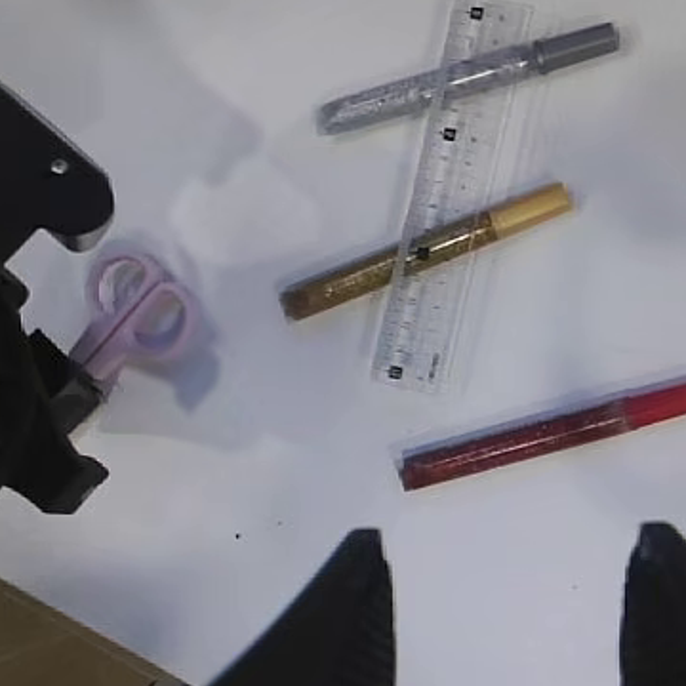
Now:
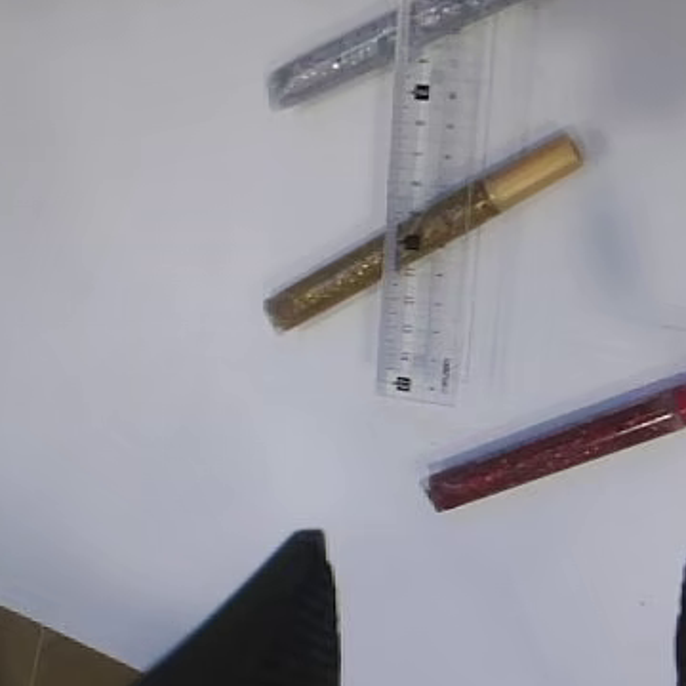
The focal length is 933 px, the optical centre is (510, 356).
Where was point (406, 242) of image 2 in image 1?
[417, 253]
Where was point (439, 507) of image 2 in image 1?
[408, 487]
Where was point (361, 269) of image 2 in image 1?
[373, 273]
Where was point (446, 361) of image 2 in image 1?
[436, 356]
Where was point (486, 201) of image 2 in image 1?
[489, 228]
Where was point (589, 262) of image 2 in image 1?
[566, 288]
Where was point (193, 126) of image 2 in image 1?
[245, 140]
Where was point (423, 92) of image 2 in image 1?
[450, 134]
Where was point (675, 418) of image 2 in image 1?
[622, 422]
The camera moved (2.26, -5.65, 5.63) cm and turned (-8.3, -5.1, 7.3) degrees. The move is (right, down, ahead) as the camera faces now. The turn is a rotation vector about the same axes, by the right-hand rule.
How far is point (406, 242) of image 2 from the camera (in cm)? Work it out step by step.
Same point in image 1: (417, 253)
Lens distortion: small
Corrected for the turn = (417, 253) rotated by (8.3, 5.1, -7.3) degrees = (478, 122)
Disparity in y = 122 - 242 = -120 px
Pixels from centre = 122 - 356 = -234 px
Depth = (focal length · move down - pixels from centre · move ahead) / disparity = (933 · (-5.65) - (-234) · 5.63) / (-120) = (-5271.45 - (-1317.42)) / (-120) = -3954.03 / (-120) = 33.0 cm
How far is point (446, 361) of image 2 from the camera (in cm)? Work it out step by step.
Same point in image 1: (436, 356)
Lens distortion: small
Corrected for the turn = (436, 356) rotated by (8.3, 5.1, -7.3) degrees = (511, 225)
Disparity in y = 225 - 361 = -136 px
Pixels from centre = 225 - 356 = -131 px
Depth = (focal length · move down - pixels from centre · move ahead) / disparity = (933 · (-5.65) - (-131) · 5.63) / (-136) = (-5271.45 - (-737.53)) / (-136) = -4533.92 / (-136) = 33.3 cm
